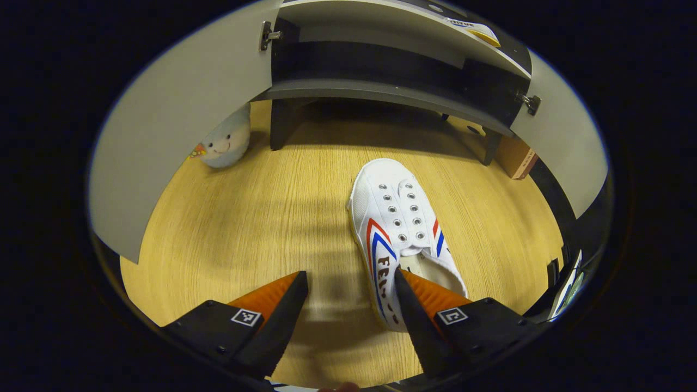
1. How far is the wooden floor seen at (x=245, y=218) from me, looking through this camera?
The wooden floor seen at (x=245, y=218) sits about 19.9 cm away.
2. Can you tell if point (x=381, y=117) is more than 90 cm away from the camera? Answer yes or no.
no
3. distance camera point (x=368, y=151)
Close to 29.5 cm.
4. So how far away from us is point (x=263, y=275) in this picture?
About 16.0 cm from the camera.
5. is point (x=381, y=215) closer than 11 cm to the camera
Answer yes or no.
no
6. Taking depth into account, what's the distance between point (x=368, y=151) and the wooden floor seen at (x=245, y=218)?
Straight line: 23.2 cm.
